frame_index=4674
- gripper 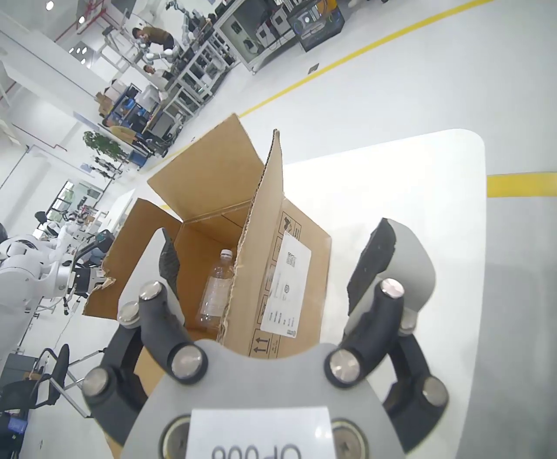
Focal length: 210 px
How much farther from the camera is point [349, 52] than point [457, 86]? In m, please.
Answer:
0.89 m
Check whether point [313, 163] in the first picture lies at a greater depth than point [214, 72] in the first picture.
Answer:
no
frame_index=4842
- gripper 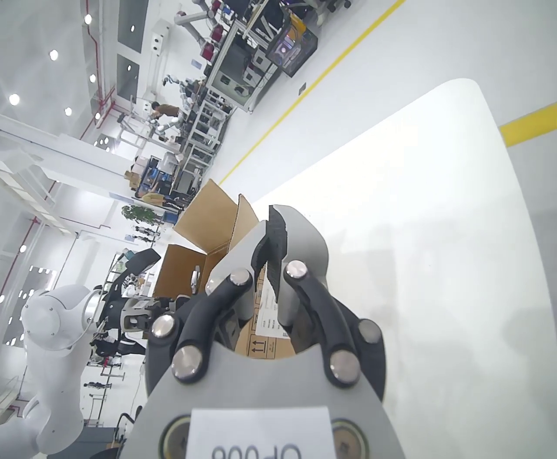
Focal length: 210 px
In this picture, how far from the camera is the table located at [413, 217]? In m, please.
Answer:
0.31 m
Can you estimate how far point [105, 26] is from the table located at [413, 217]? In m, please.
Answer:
7.27 m
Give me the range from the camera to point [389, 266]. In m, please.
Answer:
0.32 m
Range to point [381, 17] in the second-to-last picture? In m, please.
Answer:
1.86 m
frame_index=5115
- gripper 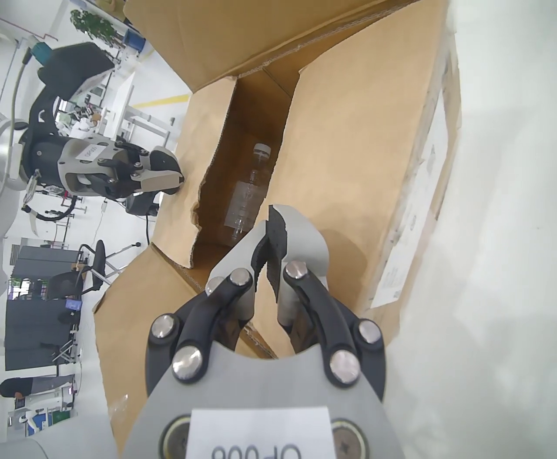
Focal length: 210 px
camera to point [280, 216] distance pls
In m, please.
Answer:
0.11 m
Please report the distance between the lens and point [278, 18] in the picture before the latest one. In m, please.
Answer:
2.49 m
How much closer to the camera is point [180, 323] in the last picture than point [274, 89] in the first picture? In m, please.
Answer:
2.56 m
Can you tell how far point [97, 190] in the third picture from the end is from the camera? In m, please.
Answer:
5.75 m
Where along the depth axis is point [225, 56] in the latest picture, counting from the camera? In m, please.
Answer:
0.22 m
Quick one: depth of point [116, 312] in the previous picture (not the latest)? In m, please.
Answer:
0.36 m
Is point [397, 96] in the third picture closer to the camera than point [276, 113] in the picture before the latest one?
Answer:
yes
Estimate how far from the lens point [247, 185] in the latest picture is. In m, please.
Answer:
0.37 m
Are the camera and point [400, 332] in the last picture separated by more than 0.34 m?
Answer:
no
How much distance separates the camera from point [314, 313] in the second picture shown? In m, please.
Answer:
0.07 m
